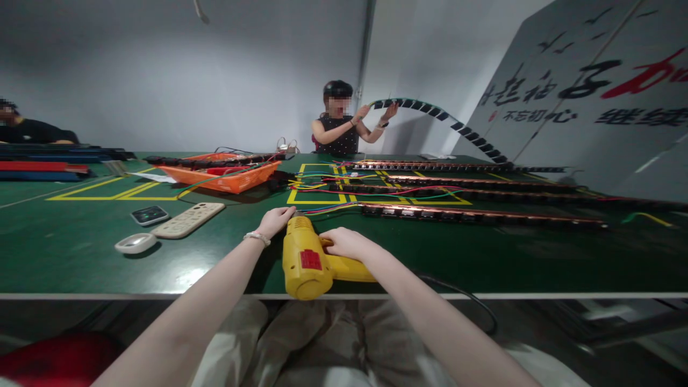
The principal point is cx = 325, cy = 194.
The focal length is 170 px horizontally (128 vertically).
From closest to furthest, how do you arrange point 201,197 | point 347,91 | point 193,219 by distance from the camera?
1. point 193,219
2. point 201,197
3. point 347,91

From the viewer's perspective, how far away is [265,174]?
687 mm

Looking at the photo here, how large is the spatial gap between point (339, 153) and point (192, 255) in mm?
1207

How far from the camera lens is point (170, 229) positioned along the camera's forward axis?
396mm

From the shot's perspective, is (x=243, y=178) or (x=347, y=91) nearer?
(x=243, y=178)

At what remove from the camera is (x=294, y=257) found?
0.267m

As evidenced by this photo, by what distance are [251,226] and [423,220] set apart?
46.1 cm

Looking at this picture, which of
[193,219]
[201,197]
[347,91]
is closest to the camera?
[193,219]

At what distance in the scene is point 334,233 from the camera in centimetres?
33.6

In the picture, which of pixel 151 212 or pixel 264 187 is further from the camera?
pixel 264 187

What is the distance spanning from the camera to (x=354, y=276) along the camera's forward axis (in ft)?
0.884

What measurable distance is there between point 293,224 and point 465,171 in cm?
97.8

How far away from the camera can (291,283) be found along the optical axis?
0.235 m

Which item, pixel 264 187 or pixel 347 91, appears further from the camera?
pixel 347 91

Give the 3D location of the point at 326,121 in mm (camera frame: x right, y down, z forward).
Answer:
(9, -716, 1276)

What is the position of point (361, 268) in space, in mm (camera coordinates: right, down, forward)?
(58, 158, 276)

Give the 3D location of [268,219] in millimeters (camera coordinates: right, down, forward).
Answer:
(-131, 77, 394)

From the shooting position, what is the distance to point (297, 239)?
312mm

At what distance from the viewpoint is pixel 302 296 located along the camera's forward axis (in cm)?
24.1

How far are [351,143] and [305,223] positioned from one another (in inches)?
45.91

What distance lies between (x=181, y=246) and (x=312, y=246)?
11.10 inches

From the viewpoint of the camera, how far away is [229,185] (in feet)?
1.889

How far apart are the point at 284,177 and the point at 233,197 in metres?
0.218
